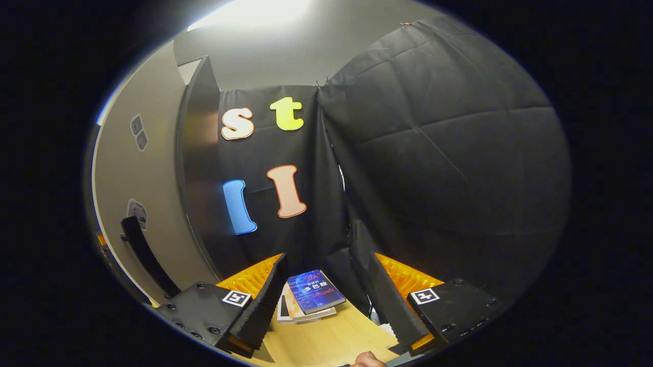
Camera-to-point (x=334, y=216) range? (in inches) 36.9 inches
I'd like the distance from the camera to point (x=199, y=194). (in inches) 11.8 inches
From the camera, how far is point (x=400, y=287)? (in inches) 3.2 inches
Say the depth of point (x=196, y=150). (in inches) 11.9 inches
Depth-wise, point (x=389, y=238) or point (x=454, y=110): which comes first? point (x=454, y=110)
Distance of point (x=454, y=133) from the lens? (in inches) 13.0 inches
